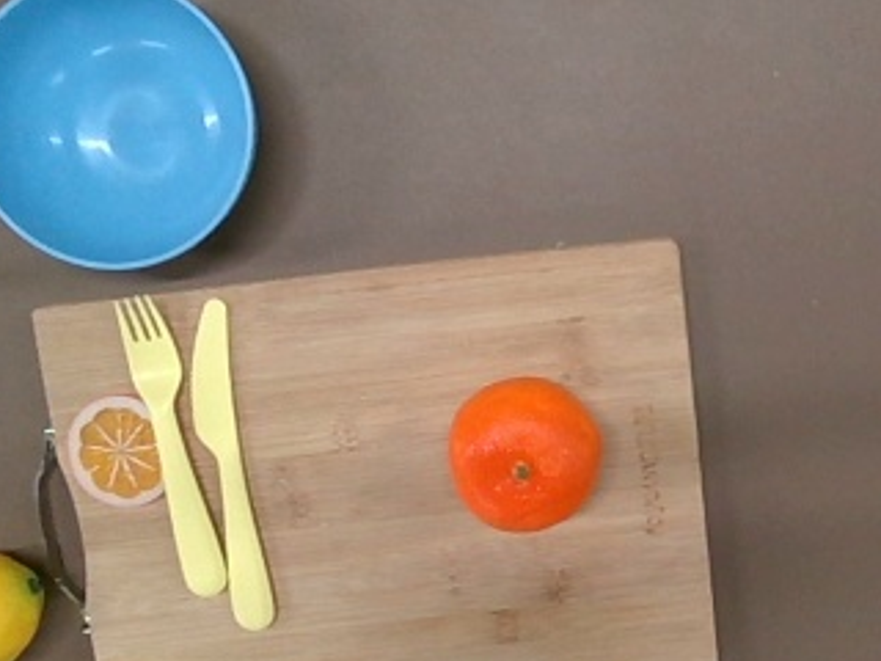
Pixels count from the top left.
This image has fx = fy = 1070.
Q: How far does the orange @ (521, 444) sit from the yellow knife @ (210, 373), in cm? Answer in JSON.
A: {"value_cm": 17.1}
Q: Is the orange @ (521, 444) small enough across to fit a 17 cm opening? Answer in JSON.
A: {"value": true}
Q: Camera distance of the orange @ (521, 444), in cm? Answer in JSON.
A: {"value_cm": 49.2}
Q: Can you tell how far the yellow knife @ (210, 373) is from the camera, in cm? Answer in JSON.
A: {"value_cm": 53.9}
